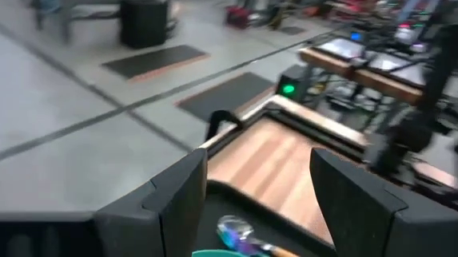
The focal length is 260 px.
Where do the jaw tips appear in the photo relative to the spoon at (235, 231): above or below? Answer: above
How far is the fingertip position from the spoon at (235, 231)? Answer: around 35.4cm
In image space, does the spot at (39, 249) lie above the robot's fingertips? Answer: no
